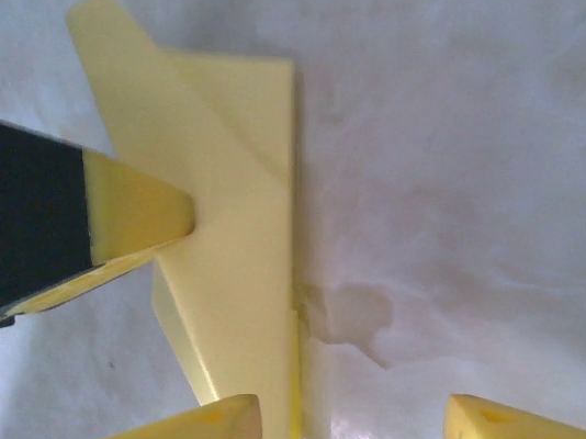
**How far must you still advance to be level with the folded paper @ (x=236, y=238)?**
About 8.2 centimeters.

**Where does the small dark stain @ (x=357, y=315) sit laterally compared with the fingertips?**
It comes to 0.2 centimeters to the right.

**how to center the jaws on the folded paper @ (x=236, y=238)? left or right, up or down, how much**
I'd say 4.4 centimeters to the left and 0.6 centimeters up.

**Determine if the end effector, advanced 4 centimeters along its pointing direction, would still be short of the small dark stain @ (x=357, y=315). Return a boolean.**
True

